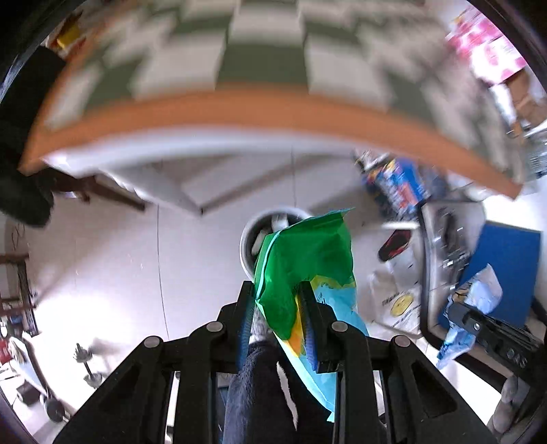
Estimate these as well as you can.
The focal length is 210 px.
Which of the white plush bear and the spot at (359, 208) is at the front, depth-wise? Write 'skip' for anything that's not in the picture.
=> skip
